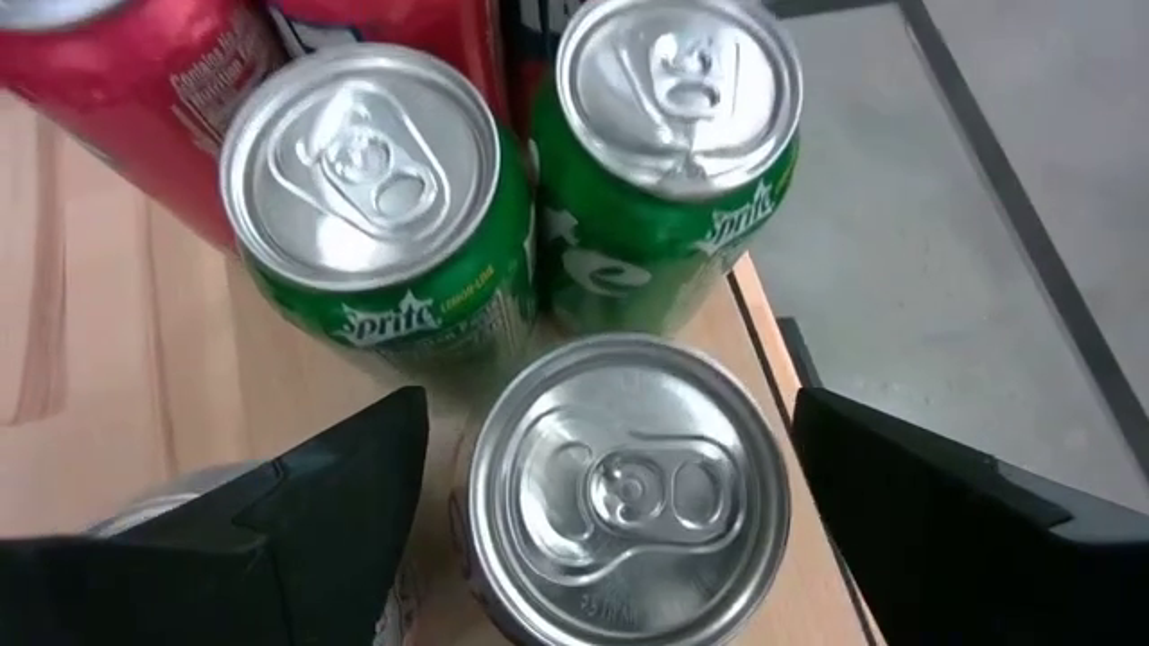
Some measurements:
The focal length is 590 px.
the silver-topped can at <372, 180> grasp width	58 mm.
